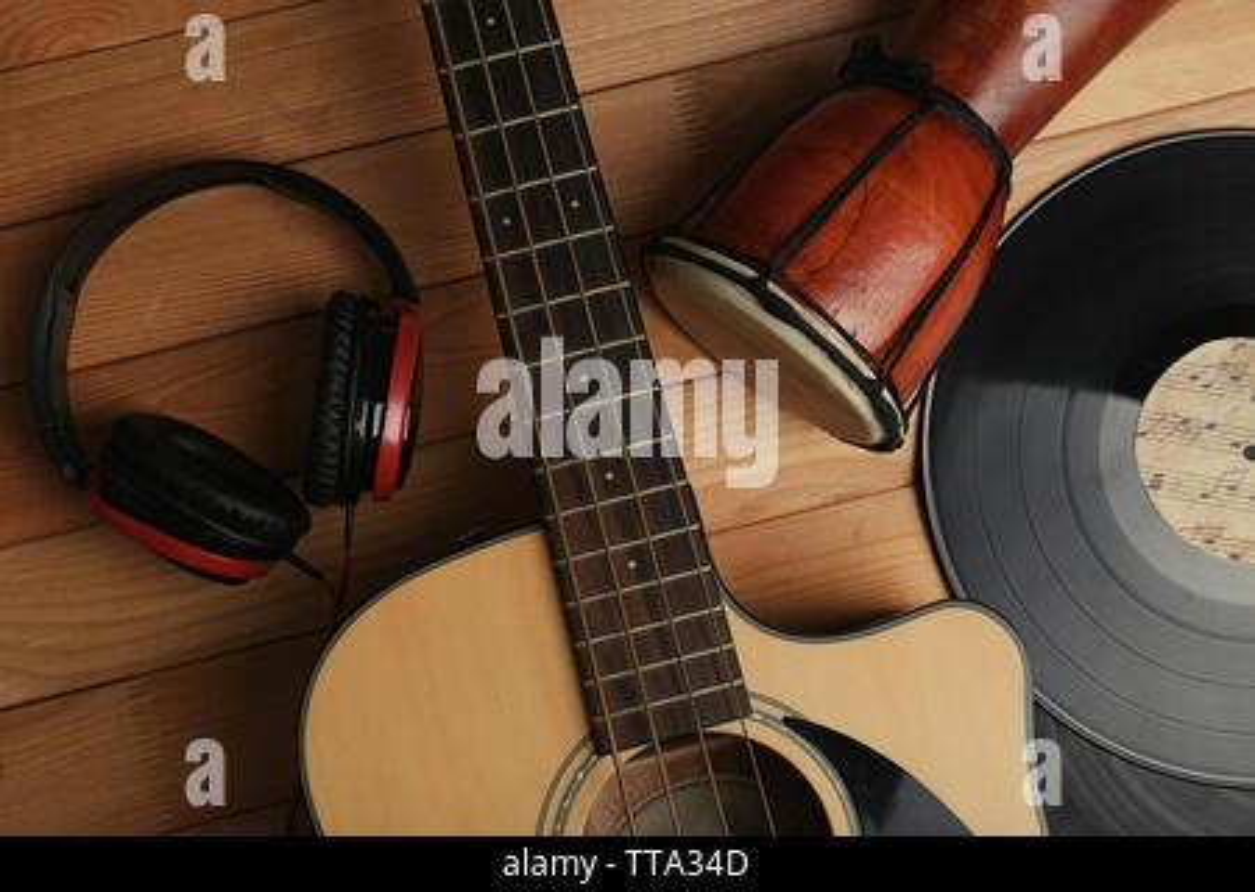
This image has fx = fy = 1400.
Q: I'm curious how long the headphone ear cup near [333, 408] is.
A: 89 mm.
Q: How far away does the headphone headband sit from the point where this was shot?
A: 637 mm.
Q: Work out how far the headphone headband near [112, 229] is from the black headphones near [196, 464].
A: 133 mm.
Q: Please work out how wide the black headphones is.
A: 168 mm.
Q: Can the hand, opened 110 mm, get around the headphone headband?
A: No.
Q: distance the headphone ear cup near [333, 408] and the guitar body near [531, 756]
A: 169 mm.
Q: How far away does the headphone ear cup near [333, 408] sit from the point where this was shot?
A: 579 mm.
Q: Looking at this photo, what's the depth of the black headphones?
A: 579 mm.
